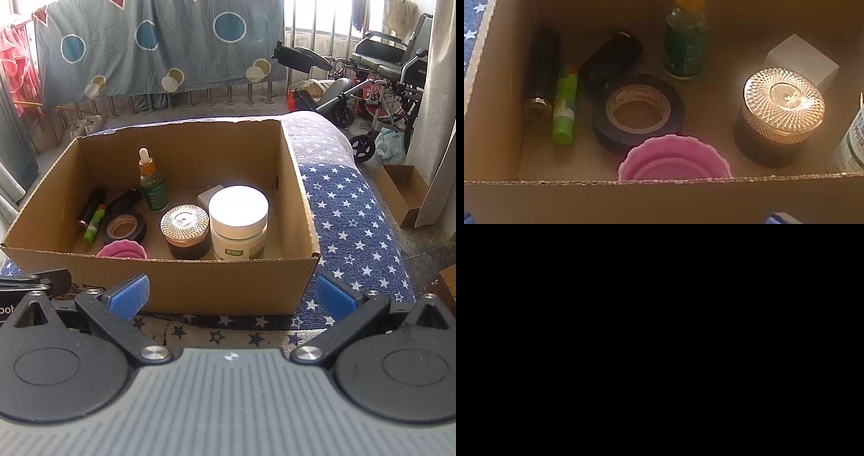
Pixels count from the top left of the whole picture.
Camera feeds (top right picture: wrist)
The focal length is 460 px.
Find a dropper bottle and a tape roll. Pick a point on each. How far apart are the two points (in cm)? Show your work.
Dropper bottle: at (685, 32), depth ≈ 33.5 cm
Tape roll: at (638, 112), depth ≈ 34.2 cm
Gap across the image ≈ 6.9 cm
Depth gap = 34.2 - 33.5 = 0.7 cm
Straight-line distance = sqrt(gap across the image^2 + depth gap^2) = sqrt(6.9^2 + 0.7^2) = 6.9 cm
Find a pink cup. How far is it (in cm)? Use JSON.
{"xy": [672, 161], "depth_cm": 29.8}
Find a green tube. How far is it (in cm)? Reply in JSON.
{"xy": [565, 106], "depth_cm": 33.4}
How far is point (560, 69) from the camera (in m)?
0.367
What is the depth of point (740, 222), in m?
0.218
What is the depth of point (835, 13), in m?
0.381
